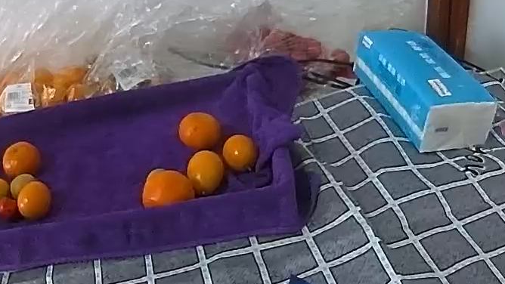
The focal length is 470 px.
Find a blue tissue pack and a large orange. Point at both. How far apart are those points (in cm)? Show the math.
Blue tissue pack: pixel (435, 100), depth ≈ 39.1 cm
Large orange: pixel (165, 188), depth ≈ 36.2 cm
Offset in the image plane ≈ 24.2 cm
Depth offset = 39.1 - 36.2 = 2.9 cm
Total distance = sqrt(offset in the image plane^2 + depth offset^2) = sqrt(24.2^2 + 2.9^2) = 24.4 cm
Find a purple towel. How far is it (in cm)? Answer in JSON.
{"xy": [98, 147], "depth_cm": 47.7}
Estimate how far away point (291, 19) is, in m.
0.589
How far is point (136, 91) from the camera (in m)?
0.504
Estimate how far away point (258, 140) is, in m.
0.426
